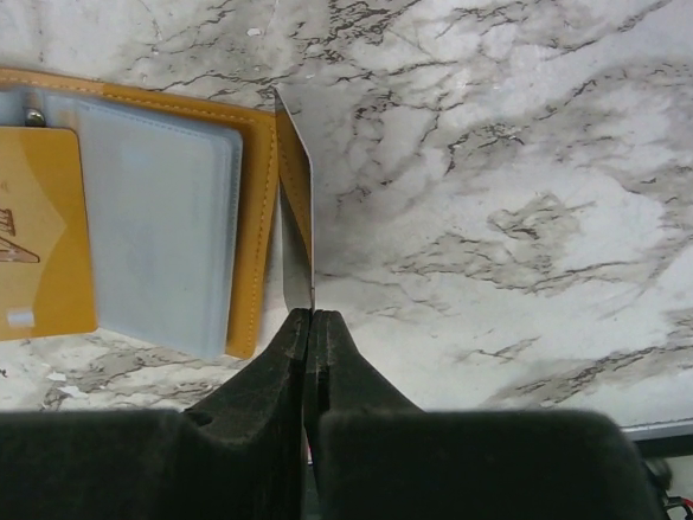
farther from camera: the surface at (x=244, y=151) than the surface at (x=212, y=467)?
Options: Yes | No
Yes
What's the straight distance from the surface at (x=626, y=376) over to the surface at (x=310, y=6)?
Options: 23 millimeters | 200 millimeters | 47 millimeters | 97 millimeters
200 millimeters
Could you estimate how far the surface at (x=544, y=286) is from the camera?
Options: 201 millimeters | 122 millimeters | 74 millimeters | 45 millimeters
201 millimeters
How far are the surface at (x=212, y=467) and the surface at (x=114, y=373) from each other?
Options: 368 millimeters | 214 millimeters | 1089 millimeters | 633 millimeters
214 millimeters
